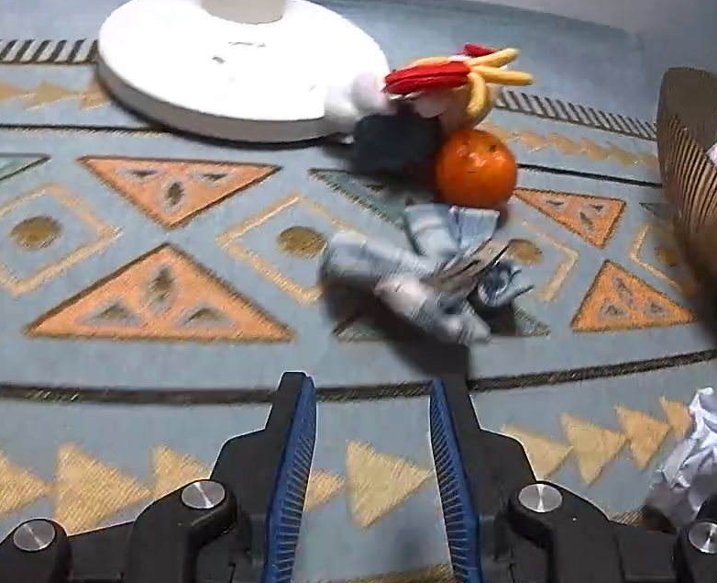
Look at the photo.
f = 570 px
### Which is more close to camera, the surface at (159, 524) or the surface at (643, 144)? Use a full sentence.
Of the two, the surface at (159, 524) and the surface at (643, 144), the one nearest the camera is the surface at (159, 524).

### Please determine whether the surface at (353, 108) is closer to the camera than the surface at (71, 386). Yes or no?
no

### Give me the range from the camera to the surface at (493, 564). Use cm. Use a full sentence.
From the lens, the surface at (493, 564) is about 7.1 cm away.

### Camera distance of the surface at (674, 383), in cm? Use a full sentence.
The z-distance from the camera to the surface at (674, 383) is 21.4 cm.

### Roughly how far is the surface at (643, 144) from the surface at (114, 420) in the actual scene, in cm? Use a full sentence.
A string stretched from the surface at (643, 144) to the surface at (114, 420) would measure 38.1 cm.

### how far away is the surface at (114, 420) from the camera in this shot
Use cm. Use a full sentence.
The surface at (114, 420) has a depth from the camera of 14.7 cm.

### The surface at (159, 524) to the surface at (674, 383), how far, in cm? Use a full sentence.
The distance separating the surface at (159, 524) and the surface at (674, 383) is roughly 21.5 cm.

